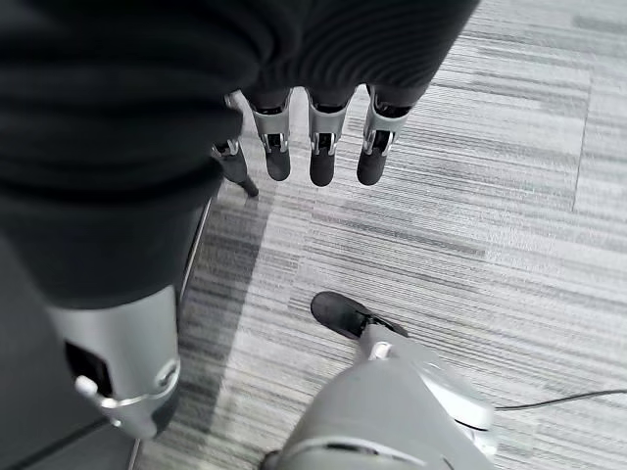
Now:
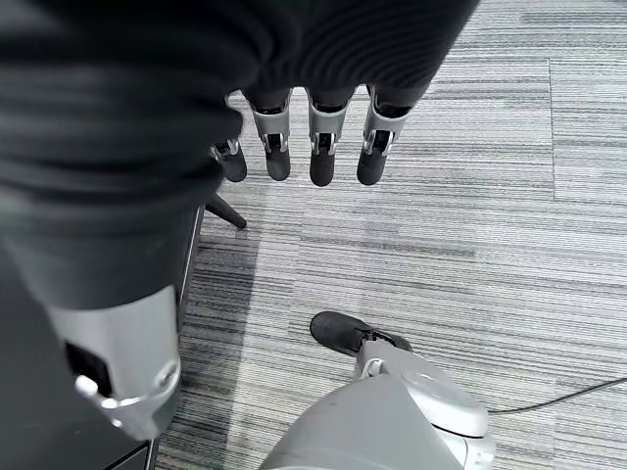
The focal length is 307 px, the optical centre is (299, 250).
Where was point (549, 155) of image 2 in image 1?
[575, 165]
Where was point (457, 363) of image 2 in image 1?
[451, 357]
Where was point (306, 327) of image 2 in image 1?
[306, 304]
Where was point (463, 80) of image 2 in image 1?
[502, 75]
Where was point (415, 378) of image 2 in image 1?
[425, 366]
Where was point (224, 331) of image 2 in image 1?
[224, 298]
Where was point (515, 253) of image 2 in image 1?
[526, 258]
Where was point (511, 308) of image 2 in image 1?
[513, 311]
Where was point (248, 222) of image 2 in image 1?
[260, 191]
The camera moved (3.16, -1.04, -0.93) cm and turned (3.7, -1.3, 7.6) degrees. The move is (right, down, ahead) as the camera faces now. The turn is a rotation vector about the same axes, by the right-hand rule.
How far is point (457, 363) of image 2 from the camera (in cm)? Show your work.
Match in image 1: (451, 357)
Lens distortion: small
Without the rotation = (451, 357) rotated by (-3.7, 1.3, -7.6) degrees = (478, 359)
Disparity in x = 478 − 457 = 21 px
Pixels from centre = 478 − 299 = 179 px
Depth = (focal length × move right − pixels from centre × move ahead) / disparity = (307 × 3.16 − 179 × (-0.93)) / 21 = (970.12 − (-166.47)) / 21 = 1136.59 / 21 = 54.1 cm
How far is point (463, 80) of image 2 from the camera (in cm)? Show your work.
Match in image 1: (502, 75)
Lens distortion: small
Without the rotation = (502, 75) rotated by (-3.7, 1.3, -7.6) degrees = (481, 73)
Disparity in x = 481 − 463 = 18 px
Pixels from centre = 481 − 299 = 182 px
Depth = (focal length × move right − pixels from centre × move ahead) / disparity = (307 × 3.16 − 182 × (-0.93)) / 18 = (970.12 − (-169.26)) / 18 = 1139.38 / 18 = 63.3 cm
